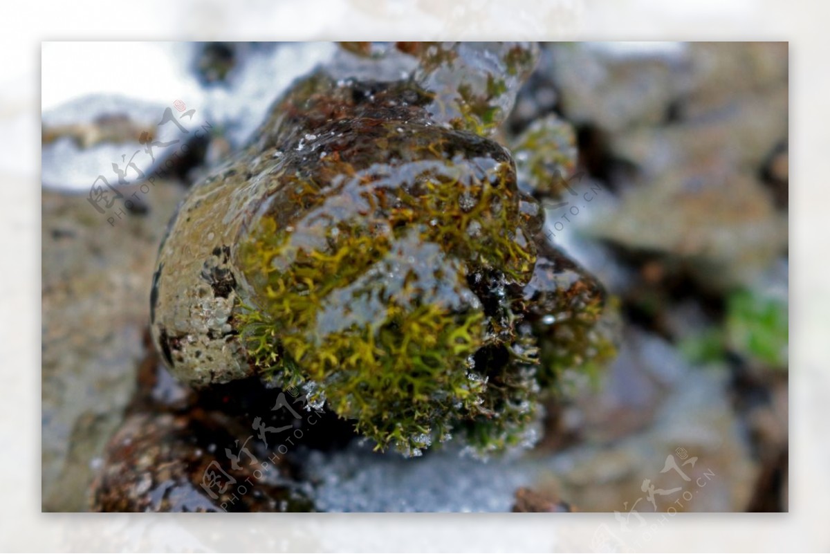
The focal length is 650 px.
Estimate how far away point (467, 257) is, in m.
0.111
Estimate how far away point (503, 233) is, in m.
0.113
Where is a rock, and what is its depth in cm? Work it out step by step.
Pixel: (377, 255)
Opposite edges: (154, 275), (582, 272)
Size in pixels = √((582 - 154)² + (275 - 272)²) = 428 px
Real size ≈ 7.5 cm
Depth = focal length · real size / size in pixels = 650 · 7.5 / 428 = 11.4 cm
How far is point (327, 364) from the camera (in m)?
0.110
